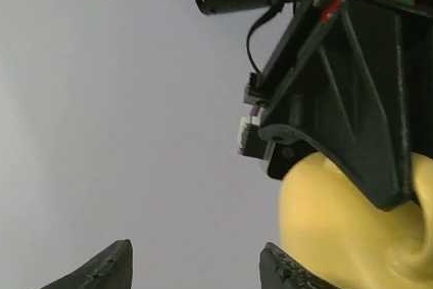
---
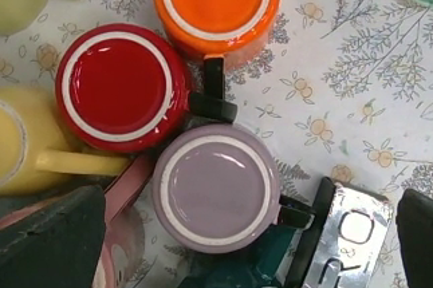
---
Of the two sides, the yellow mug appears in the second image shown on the left.
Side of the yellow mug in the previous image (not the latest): right.
